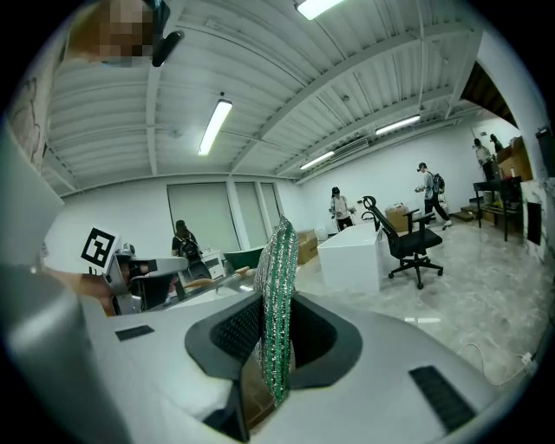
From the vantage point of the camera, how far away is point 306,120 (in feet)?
7.715

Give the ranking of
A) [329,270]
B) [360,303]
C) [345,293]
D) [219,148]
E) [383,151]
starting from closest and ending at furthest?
[360,303], [345,293], [329,270], [219,148], [383,151]

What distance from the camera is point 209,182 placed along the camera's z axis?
3248 mm

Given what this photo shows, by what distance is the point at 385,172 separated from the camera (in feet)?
11.020

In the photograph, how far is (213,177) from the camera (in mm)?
3285

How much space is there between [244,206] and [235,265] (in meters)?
1.864

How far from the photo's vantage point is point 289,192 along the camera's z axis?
5299mm

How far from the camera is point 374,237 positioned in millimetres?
1428

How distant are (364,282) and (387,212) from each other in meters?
3.083

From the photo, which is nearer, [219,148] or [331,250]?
[331,250]

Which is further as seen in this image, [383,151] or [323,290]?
[383,151]

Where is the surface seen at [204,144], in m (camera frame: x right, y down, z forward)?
(-1.238, -1.374, 1.806)

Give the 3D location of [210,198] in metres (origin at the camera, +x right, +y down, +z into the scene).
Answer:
(-1.838, -0.765, 3.263)

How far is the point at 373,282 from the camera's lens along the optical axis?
4.086 ft

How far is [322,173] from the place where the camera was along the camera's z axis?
499.6 cm

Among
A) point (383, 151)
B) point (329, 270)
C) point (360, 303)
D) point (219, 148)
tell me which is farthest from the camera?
point (383, 151)

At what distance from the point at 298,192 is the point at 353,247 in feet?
15.362

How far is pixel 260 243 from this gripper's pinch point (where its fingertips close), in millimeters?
4114

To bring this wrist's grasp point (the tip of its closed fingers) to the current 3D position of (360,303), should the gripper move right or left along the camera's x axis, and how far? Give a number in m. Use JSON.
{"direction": "right", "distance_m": 0.900}

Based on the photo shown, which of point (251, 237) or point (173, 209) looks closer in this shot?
point (173, 209)

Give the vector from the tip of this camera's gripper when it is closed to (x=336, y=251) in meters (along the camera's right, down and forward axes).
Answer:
(0.744, 0.268, 1.447)

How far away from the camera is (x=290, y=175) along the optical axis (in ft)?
16.671

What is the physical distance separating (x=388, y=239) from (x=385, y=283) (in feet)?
1.797

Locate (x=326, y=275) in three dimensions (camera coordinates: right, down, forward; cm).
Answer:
(67.3, 68.4, 171.0)

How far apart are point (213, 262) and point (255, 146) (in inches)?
103.66

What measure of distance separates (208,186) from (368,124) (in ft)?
14.541

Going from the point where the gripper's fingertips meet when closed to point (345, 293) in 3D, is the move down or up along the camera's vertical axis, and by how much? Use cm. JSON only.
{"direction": "down", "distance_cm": 78.5}
